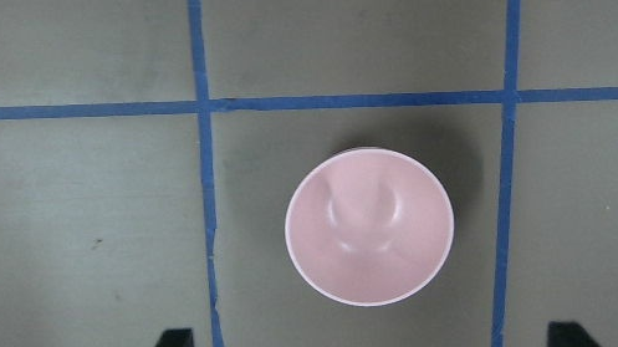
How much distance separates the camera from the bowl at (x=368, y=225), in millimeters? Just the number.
466

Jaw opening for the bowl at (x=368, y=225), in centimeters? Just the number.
12.0

